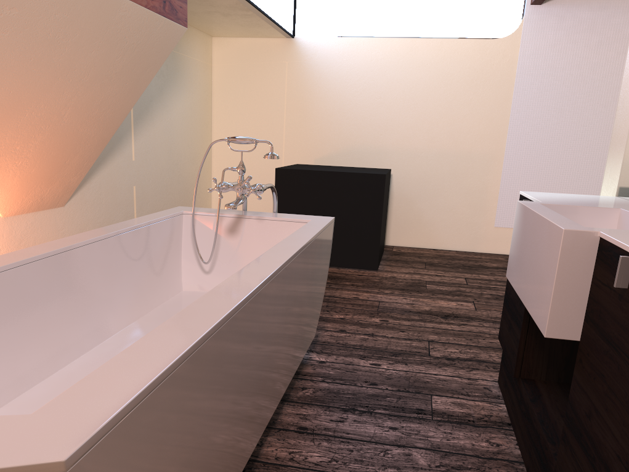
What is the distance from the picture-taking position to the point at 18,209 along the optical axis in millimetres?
2864

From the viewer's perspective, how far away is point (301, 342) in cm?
219

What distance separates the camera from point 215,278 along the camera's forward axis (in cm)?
258

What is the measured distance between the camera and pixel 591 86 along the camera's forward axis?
4833mm

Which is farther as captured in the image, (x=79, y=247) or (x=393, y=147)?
(x=393, y=147)

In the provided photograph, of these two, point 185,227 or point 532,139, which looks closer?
point 185,227

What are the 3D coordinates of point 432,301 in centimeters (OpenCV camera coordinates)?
(78, 43, 359)

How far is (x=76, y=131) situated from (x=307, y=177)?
1.92m

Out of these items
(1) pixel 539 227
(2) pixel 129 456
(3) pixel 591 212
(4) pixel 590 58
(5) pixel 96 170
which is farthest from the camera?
(4) pixel 590 58

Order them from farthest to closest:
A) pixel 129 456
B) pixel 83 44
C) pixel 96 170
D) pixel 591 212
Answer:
pixel 96 170, pixel 83 44, pixel 591 212, pixel 129 456

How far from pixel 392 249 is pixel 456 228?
64 cm

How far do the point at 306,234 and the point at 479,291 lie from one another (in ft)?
7.05

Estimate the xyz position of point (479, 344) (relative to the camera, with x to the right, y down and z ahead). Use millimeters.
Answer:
(867, 571, 2847)

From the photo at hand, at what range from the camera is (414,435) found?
6.39ft

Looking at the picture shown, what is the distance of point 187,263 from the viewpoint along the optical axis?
261 centimetres

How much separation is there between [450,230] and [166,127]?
2.77 m

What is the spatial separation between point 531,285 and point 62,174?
8.22ft

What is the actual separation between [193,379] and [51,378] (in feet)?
2.80

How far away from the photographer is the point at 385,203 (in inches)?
182

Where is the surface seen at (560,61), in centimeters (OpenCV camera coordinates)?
(216, -152, 485)

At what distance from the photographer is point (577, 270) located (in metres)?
1.26

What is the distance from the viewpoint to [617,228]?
174 cm
